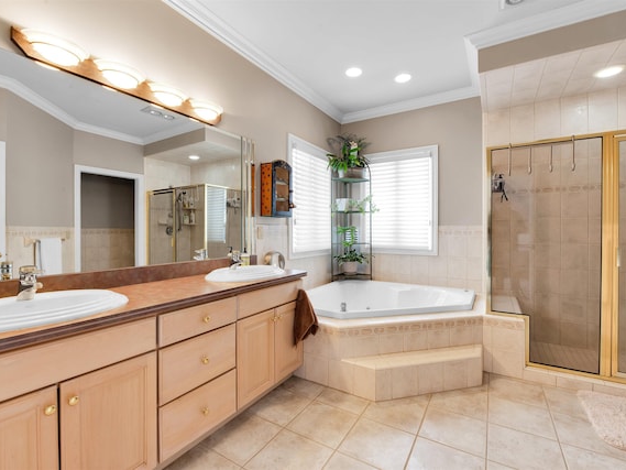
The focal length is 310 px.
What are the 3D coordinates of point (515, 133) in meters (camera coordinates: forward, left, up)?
(2.56, -1.68, 0.84)

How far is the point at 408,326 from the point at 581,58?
2083 mm

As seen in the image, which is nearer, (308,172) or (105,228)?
(105,228)

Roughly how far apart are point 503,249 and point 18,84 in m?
3.35

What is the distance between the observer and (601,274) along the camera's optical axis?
7.71 feet

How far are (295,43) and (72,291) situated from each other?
2284 mm

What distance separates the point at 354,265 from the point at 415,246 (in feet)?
2.42

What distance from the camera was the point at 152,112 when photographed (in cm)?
189

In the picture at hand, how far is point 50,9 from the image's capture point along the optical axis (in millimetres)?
1459

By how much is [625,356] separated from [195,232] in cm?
325

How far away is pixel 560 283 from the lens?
8.32 ft

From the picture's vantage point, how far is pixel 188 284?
178cm

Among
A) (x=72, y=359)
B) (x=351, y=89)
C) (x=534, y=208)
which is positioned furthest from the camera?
(x=351, y=89)

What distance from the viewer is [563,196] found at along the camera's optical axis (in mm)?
2490

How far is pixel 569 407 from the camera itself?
6.63ft

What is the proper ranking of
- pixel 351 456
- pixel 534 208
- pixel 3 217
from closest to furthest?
pixel 3 217 < pixel 351 456 < pixel 534 208

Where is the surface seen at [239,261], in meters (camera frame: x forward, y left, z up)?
(2.31, 0.55, -0.20)

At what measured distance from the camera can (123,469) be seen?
121 cm

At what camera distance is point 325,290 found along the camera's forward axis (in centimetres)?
325

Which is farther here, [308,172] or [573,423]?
[308,172]

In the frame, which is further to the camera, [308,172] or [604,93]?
[308,172]

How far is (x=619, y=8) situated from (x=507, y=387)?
252cm

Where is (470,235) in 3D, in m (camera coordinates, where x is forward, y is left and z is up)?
(3.28, -1.68, 0.00)
